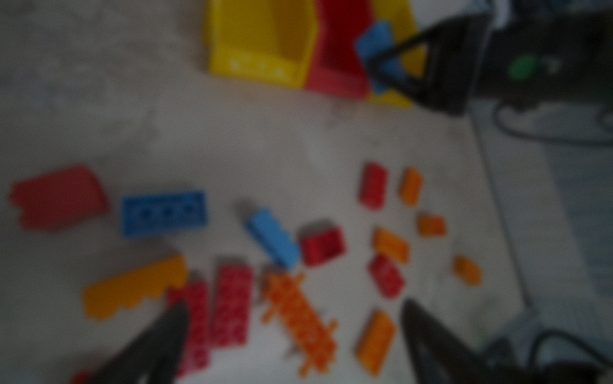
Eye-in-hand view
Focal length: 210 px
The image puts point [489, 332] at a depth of 0.413 m.
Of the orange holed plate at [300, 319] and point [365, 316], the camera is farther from point [365, 316].
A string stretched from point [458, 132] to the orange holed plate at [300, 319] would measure 0.587 m.
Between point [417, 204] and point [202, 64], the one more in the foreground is point [202, 64].
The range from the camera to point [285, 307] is 0.222 m.
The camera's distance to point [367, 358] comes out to 0.261 m.
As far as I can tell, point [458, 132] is 0.549 m from the camera.
